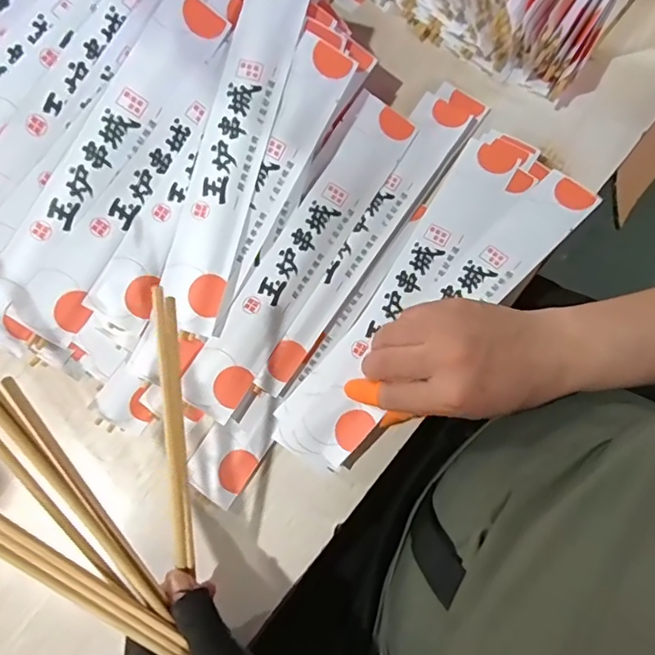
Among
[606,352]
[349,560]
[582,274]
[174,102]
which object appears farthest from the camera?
[582,274]

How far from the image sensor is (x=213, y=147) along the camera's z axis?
1.241ft

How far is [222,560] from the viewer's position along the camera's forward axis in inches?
14.88

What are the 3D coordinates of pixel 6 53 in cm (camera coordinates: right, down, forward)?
(-21.1, -18.0, 34.9)

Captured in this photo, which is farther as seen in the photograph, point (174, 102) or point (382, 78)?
point (382, 78)

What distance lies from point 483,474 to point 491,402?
0.06 m

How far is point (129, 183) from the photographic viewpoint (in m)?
0.37

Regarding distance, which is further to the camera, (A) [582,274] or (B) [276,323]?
(A) [582,274]

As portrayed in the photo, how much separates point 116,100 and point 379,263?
0.22 m

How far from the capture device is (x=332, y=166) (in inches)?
16.02

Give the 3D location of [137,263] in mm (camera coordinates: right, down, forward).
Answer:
(-134, -45, 374)

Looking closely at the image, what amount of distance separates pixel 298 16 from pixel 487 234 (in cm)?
21.2

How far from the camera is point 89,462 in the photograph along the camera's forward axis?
392 mm

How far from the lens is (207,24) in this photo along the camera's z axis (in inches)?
14.78

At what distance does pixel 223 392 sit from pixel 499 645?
0.23 metres

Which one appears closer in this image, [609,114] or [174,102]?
[174,102]

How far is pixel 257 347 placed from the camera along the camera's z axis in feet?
1.27

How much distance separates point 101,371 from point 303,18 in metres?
0.30

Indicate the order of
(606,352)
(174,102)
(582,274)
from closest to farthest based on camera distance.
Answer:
(606,352) → (174,102) → (582,274)

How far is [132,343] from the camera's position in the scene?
379 mm

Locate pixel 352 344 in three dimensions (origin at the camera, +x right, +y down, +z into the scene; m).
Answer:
(0.018, 0.013, 0.392)

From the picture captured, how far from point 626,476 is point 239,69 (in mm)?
354

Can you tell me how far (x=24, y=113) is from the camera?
353 millimetres
